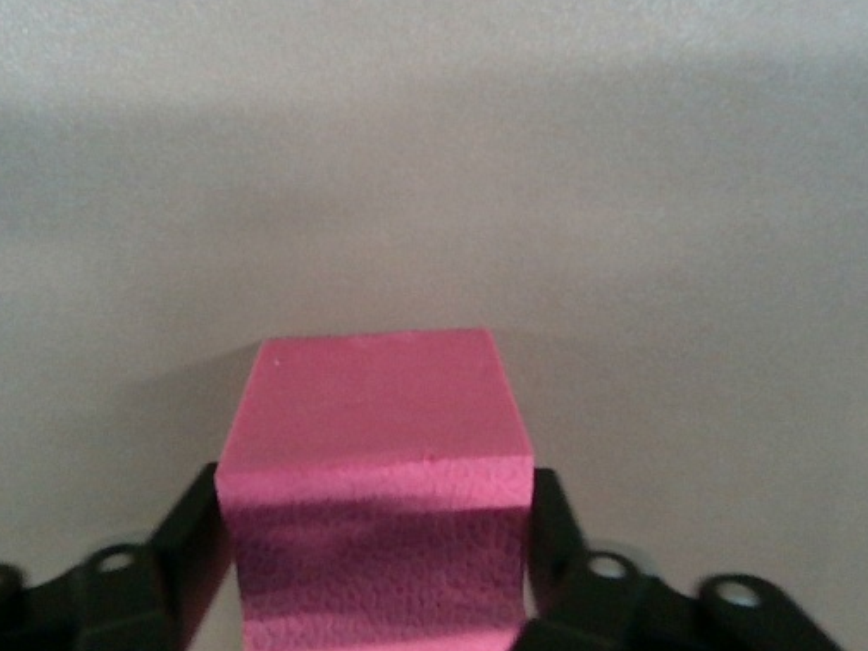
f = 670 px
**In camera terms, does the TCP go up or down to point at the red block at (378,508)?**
up

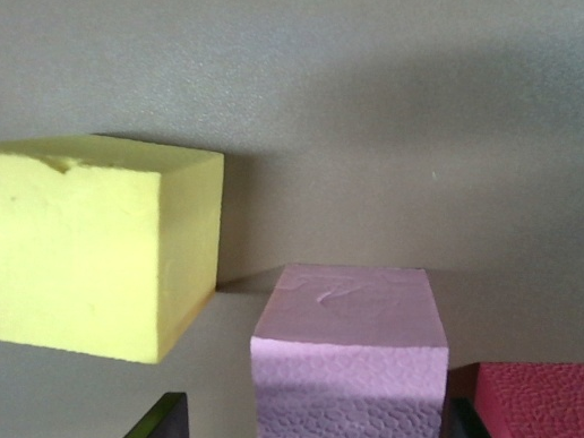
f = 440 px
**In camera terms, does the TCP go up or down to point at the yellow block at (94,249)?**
up

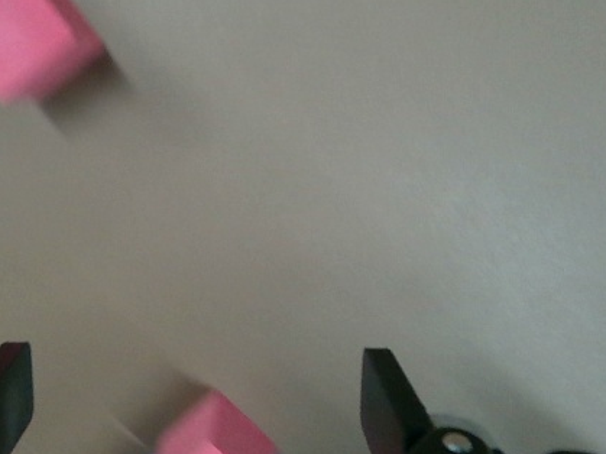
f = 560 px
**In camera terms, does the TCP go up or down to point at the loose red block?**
up

